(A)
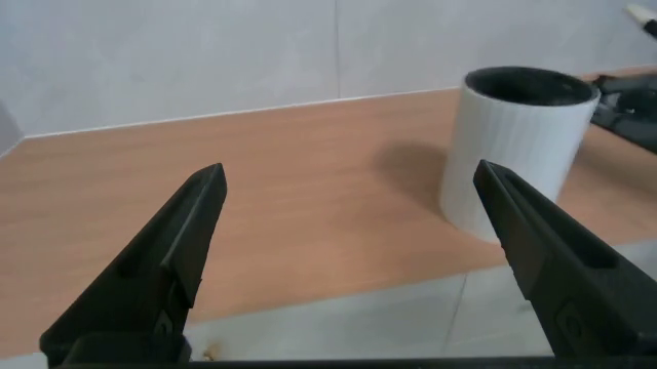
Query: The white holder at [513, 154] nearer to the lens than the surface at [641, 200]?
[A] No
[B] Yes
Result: [B] Yes
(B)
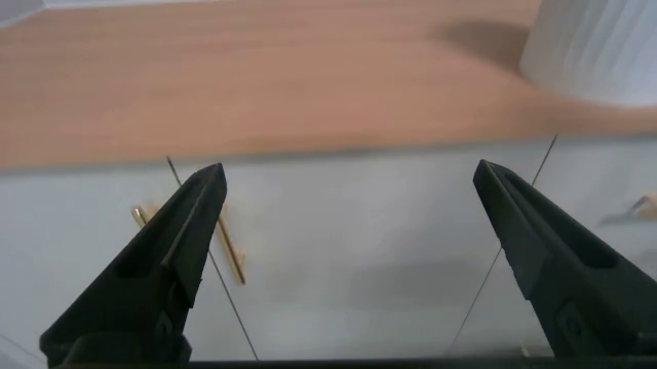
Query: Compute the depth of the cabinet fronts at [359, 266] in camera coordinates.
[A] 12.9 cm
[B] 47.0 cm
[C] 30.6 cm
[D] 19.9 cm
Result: [B] 47.0 cm
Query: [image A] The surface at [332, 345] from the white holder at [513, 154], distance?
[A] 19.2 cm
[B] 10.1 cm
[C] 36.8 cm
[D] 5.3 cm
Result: [C] 36.8 cm
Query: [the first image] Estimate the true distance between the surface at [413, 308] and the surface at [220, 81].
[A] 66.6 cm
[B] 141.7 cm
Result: [A] 66.6 cm
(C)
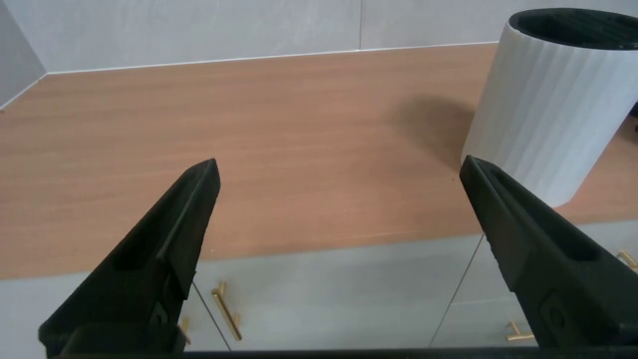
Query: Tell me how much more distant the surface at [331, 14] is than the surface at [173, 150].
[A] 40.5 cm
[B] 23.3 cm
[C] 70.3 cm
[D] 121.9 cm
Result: [B] 23.3 cm
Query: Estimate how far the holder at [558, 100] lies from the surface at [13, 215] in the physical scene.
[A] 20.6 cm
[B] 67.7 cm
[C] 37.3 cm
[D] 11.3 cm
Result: [B] 67.7 cm
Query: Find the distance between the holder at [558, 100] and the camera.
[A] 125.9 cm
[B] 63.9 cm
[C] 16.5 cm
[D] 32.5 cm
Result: [D] 32.5 cm
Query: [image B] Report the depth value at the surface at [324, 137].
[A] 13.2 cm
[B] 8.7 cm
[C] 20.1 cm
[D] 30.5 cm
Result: [D] 30.5 cm
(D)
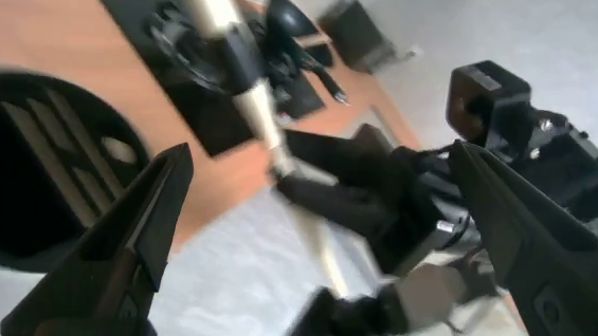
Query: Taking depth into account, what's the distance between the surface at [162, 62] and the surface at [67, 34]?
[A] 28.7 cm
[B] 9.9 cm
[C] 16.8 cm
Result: [C] 16.8 cm
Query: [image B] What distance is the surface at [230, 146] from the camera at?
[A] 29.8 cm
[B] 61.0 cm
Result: [A] 29.8 cm
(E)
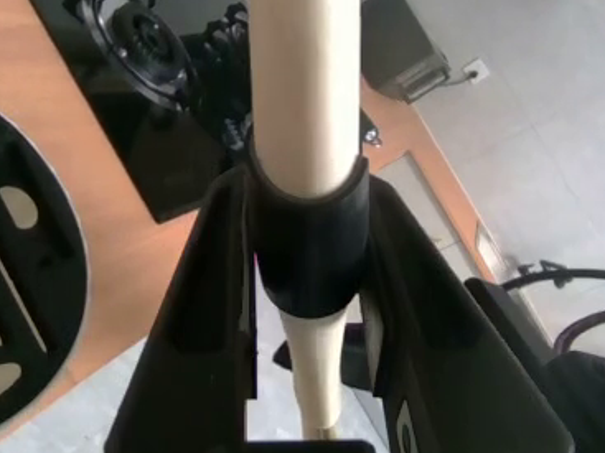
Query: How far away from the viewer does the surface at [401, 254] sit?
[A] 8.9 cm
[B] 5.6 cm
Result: [A] 8.9 cm
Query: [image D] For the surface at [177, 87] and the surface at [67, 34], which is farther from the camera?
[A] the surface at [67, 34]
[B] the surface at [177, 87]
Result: [B] the surface at [177, 87]
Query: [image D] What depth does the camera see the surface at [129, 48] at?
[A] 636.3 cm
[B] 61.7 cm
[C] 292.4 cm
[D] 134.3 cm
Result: [B] 61.7 cm
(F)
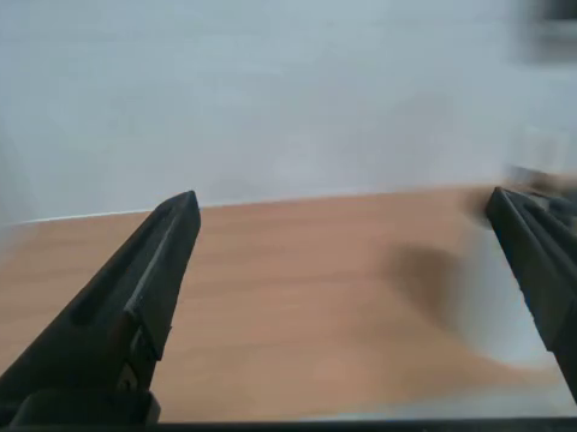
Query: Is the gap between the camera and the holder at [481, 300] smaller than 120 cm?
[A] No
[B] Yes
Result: [B] Yes
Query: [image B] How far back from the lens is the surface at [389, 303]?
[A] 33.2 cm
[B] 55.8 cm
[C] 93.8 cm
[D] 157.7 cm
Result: [B] 55.8 cm
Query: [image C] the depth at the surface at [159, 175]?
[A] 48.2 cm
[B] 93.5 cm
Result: [A] 48.2 cm
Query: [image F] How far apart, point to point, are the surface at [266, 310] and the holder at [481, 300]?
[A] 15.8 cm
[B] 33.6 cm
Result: [B] 33.6 cm
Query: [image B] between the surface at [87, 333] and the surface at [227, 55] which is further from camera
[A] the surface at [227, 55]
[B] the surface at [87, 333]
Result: [A] the surface at [227, 55]
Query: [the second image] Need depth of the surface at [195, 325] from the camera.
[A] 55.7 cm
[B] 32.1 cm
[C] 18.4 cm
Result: [A] 55.7 cm
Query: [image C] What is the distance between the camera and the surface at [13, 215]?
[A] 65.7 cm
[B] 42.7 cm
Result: [B] 42.7 cm
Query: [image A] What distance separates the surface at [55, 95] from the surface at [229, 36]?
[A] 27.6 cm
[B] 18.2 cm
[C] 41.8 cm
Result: [C] 41.8 cm
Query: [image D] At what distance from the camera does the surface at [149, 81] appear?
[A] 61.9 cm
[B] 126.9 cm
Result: [A] 61.9 cm
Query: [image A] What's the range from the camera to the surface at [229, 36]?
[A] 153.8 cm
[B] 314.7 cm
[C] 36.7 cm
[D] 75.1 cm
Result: [D] 75.1 cm
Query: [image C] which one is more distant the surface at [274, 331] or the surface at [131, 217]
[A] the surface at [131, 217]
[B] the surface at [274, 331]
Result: [B] the surface at [274, 331]
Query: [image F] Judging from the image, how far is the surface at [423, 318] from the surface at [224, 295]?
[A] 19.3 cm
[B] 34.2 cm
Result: [B] 34.2 cm
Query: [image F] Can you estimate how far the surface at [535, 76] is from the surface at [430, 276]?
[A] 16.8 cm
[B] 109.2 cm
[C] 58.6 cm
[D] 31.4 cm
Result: [C] 58.6 cm
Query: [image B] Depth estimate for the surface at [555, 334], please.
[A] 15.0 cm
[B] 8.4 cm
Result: [B] 8.4 cm
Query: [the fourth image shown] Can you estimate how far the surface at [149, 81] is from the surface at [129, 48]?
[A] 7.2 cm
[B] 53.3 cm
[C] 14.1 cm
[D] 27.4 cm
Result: [A] 7.2 cm
